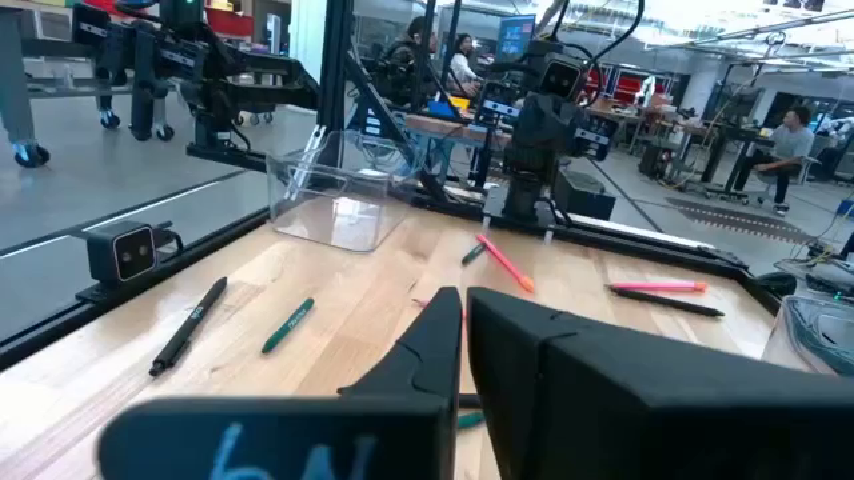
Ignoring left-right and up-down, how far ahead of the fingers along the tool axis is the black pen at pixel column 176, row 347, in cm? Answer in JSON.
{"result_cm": 18.9}

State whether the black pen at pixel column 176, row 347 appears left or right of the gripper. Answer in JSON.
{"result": "left"}

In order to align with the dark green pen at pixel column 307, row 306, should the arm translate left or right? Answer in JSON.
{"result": "left"}

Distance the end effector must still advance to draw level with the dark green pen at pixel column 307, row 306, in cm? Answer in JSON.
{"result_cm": 27.9}

